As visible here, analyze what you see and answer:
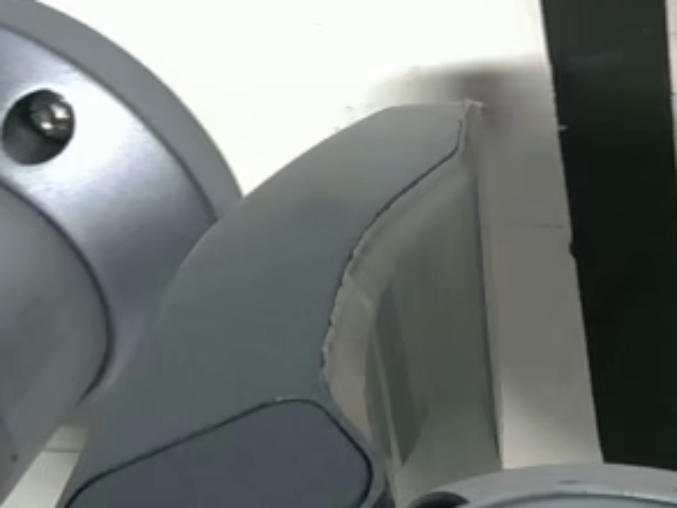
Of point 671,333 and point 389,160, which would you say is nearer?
point 389,160

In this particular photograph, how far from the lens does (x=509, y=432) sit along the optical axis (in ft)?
0.66

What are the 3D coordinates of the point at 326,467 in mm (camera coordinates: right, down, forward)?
(-1, 17, 73)

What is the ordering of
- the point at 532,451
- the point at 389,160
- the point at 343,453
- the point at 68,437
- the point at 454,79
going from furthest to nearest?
the point at 68,437, the point at 532,451, the point at 454,79, the point at 389,160, the point at 343,453

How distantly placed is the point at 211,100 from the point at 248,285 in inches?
3.41

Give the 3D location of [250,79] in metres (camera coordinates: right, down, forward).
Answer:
(-0.016, -0.032, 0.166)

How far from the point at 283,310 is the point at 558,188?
0.09 meters

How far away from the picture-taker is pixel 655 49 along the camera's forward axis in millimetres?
139

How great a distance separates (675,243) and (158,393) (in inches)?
4.32

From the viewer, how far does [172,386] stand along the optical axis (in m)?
0.08

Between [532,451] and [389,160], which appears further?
[532,451]

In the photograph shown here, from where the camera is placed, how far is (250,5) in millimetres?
157

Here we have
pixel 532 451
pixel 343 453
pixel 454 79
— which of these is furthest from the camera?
pixel 532 451

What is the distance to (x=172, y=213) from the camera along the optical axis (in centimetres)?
17.4

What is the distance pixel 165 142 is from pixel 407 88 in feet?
0.15

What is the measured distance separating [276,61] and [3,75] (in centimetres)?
4.7

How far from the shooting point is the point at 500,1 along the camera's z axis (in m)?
0.14

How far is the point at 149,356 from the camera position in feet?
0.29

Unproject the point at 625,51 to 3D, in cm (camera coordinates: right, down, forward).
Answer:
(4.7, -3.3, 14.1)

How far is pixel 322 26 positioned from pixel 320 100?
0.57 inches

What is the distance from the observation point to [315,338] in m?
0.08

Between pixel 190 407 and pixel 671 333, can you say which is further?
pixel 671 333

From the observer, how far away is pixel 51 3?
0.17m
